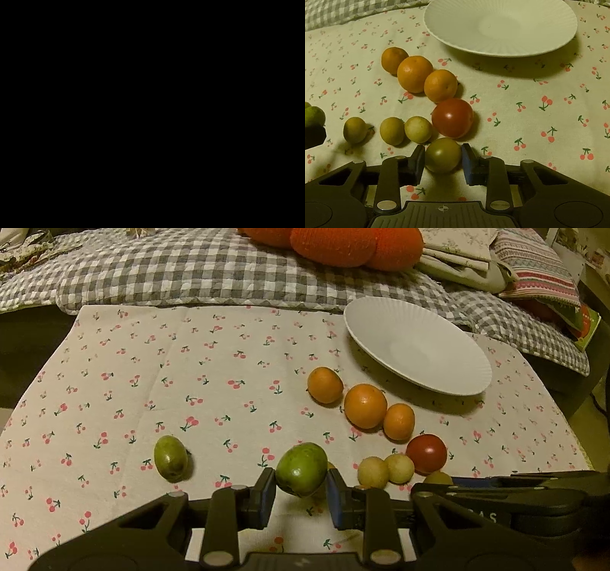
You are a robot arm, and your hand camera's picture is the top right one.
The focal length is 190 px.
Operator: In this image, is the red tomato at (452, 118) narrower than 0.02m?
Robot: nope
